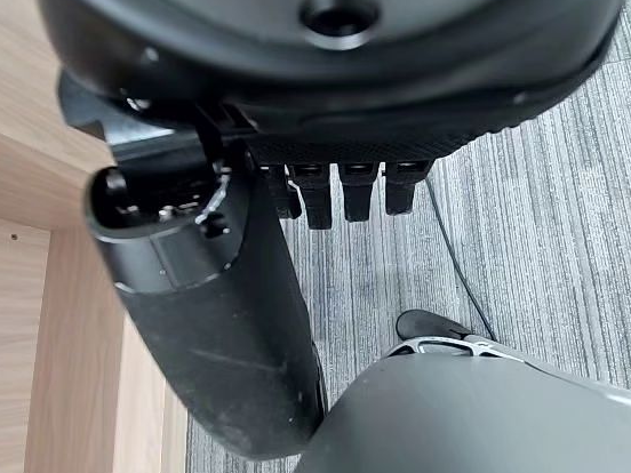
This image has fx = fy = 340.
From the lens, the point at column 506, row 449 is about 3.6 inches away.
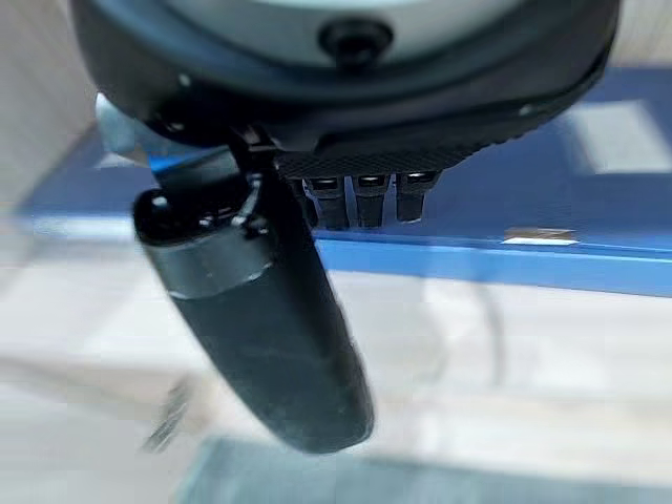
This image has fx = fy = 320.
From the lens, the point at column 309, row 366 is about 2.9 inches away.
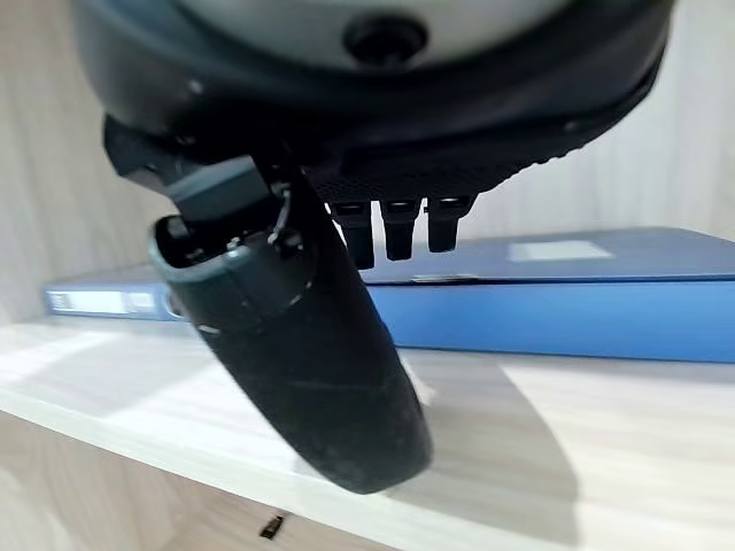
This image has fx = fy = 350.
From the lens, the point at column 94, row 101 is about 17.1 inches away.
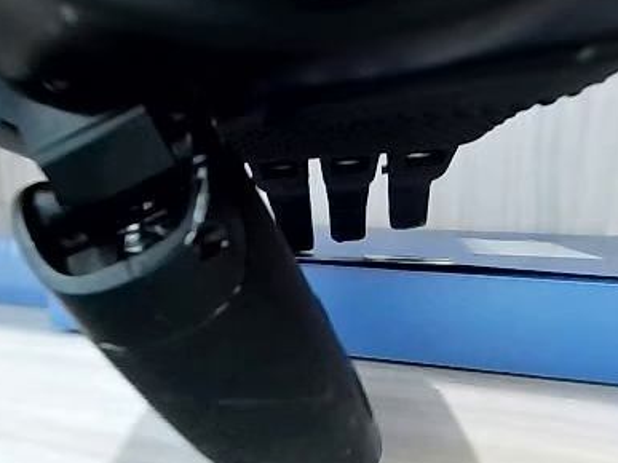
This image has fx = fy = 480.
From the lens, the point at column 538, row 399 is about 5.8 inches away.
